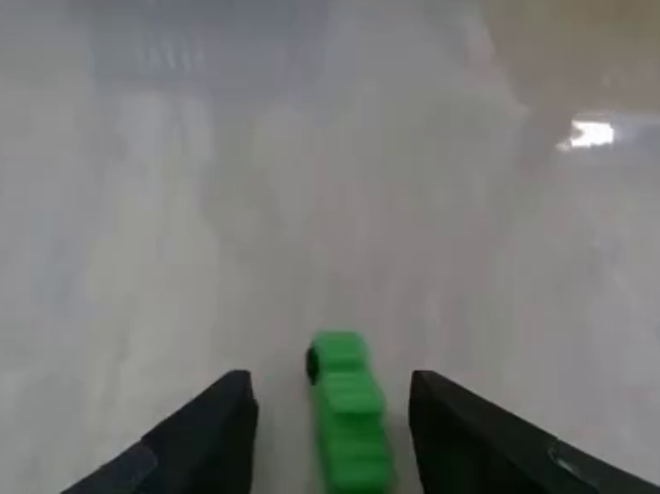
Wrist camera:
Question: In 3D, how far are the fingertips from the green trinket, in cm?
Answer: Roughly 1.0 cm.

